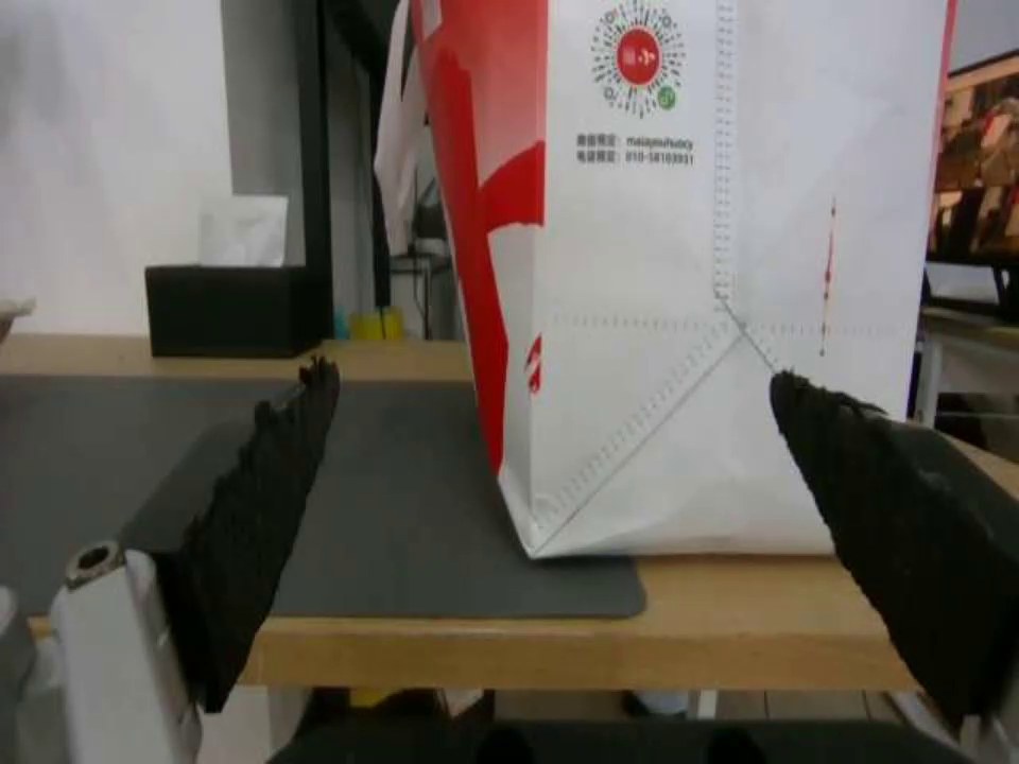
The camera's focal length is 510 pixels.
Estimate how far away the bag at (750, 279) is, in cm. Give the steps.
Physical size ≈ 24.9 cm
Edges: (458, 279), (921, 279)
Size in pixels = 921 − 458 = 463 px
Distance = focal length × physical size ÷ size in pixels = 510 × 24.9 ÷ 463 = 27.4 cm
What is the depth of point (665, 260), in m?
0.253
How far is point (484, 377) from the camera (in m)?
0.298
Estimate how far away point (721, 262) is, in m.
0.253
